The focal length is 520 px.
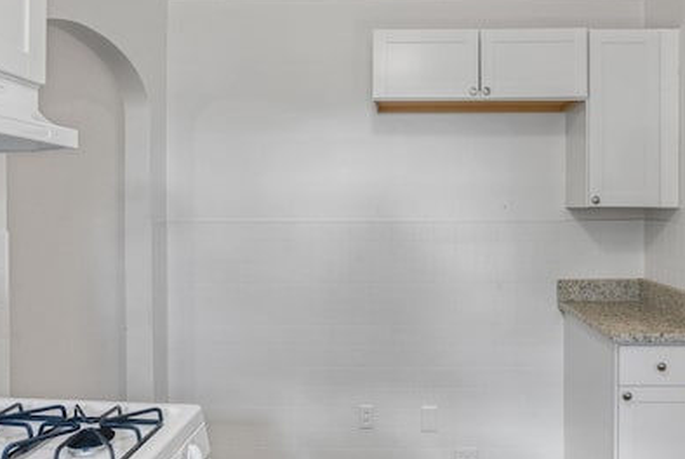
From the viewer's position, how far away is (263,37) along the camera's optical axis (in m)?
2.67

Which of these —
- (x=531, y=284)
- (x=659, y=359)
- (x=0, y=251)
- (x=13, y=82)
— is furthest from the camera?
(x=531, y=284)

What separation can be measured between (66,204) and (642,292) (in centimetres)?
267

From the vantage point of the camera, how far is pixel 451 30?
2263 mm

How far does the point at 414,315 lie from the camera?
2646 millimetres

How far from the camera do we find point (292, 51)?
8.72 ft

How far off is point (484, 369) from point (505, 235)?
68 cm

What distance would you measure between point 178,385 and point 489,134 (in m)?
2.03

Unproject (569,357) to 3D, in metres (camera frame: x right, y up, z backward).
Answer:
(1.11, -0.62, -2.50)

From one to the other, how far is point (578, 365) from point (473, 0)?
1838 mm

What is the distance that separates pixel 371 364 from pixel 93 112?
1757mm

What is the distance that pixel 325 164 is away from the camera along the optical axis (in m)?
2.67

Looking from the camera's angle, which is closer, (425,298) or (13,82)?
(13,82)

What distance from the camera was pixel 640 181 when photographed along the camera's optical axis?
87.2 inches

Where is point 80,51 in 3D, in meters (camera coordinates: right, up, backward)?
(-1.11, 0.76, -2.29)

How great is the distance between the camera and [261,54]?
2.67 meters

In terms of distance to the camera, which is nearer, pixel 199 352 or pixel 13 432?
pixel 13 432

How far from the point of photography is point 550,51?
7.27ft

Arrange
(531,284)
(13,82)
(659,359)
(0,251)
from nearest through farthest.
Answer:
(13,82) → (0,251) → (659,359) → (531,284)

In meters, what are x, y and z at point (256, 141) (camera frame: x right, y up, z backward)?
(-0.43, 0.45, -2.69)

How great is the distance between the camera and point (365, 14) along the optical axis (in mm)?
2596

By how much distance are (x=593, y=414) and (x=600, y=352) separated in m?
0.29

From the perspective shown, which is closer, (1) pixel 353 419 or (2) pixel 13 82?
(2) pixel 13 82
